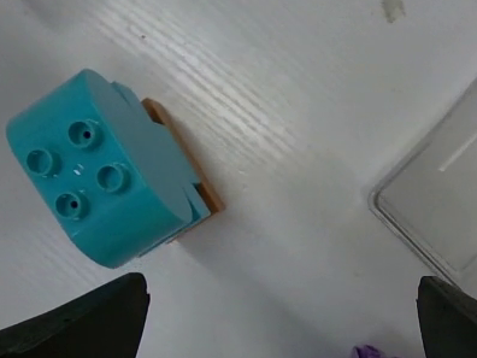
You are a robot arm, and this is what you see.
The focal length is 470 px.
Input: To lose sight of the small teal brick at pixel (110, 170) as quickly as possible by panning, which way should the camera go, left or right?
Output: right
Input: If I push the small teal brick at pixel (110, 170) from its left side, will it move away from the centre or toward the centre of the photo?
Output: toward the centre
